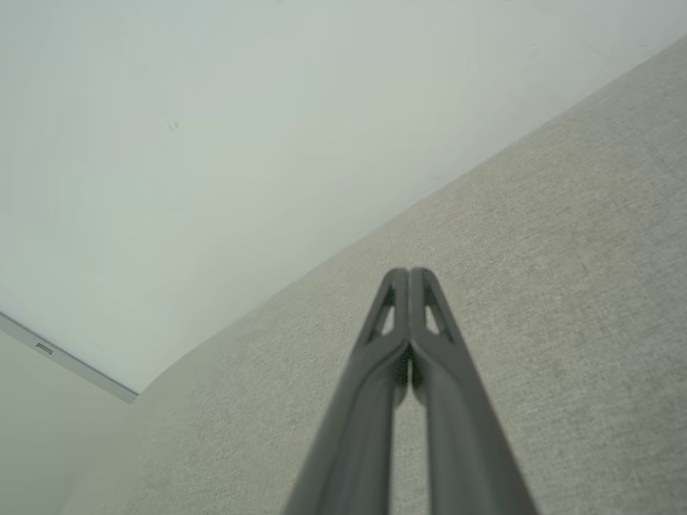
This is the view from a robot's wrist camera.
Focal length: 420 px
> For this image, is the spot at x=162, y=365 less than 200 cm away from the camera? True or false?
True.
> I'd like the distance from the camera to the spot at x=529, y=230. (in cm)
That's 27.0 cm.
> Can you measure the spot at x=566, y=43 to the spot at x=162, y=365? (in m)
My estimate is 1.084 m.
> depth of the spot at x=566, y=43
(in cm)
Depth: 50.0 cm.
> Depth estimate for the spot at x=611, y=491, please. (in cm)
14.1 cm from the camera.
